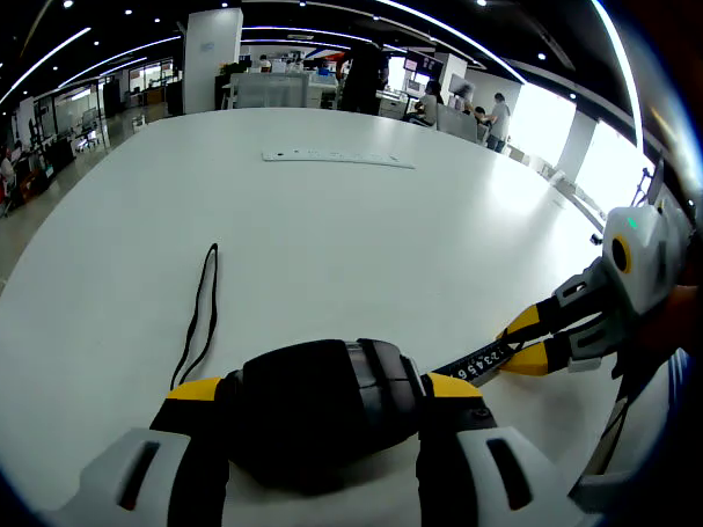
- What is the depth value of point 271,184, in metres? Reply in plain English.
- The camera is 0.304 m from point 271,184.
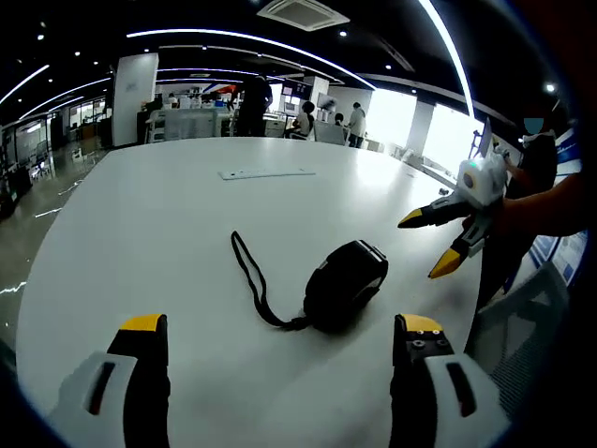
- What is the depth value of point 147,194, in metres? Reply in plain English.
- The camera is 0.325 m from point 147,194.
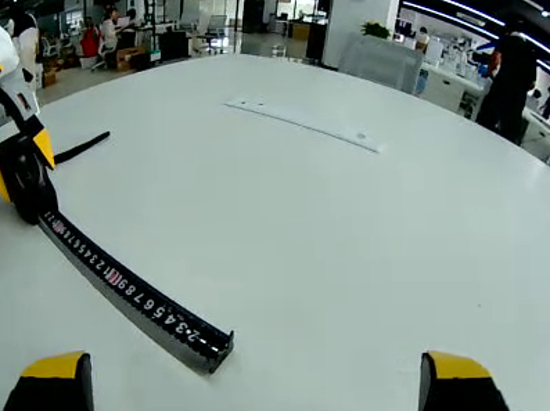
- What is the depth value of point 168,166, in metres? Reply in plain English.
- The camera is 0.337 m from point 168,166.
